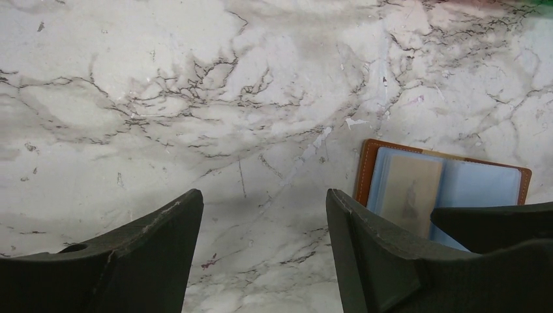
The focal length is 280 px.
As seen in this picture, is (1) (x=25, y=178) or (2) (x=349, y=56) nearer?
(1) (x=25, y=178)

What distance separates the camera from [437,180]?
24.0 cm

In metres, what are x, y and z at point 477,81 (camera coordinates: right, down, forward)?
(0.179, -0.071, 0.254)

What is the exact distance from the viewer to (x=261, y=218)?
21.7 centimetres

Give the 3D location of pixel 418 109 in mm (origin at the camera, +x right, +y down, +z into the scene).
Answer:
(120, -43, 242)

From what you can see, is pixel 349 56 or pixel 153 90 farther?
pixel 349 56

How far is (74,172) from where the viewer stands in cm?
18.4

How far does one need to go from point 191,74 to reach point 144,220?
0.416 ft

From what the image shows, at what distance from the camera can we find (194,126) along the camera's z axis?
0.199 m

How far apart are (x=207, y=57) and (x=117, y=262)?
0.162 metres

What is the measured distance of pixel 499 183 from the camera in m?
0.240

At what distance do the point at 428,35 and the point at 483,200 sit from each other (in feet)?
0.490

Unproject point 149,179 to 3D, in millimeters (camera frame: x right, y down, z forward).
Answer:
(-90, 14, 195)

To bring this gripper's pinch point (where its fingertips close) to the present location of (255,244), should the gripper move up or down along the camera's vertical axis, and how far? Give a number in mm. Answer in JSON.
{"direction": "down", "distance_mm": 46}

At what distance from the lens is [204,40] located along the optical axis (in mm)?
195

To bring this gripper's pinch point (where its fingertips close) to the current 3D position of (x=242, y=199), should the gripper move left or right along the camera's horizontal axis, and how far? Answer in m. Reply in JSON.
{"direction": "left", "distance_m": 0.020}

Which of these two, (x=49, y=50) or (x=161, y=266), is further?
(x=49, y=50)

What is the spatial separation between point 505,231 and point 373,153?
99 mm

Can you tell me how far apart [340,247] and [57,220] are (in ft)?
0.601

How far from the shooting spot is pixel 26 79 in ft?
0.566

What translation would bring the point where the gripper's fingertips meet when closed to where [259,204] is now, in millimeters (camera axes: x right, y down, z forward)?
(-8, 15, 67)

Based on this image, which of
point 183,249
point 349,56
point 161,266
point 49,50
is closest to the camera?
point 161,266

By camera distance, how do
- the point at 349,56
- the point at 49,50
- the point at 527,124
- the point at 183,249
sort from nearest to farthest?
the point at 183,249 < the point at 49,50 < the point at 349,56 < the point at 527,124

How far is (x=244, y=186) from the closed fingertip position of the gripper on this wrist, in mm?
65

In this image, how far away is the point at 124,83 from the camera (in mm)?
186

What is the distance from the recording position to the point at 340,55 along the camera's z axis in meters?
0.220

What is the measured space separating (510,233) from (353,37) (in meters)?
0.175
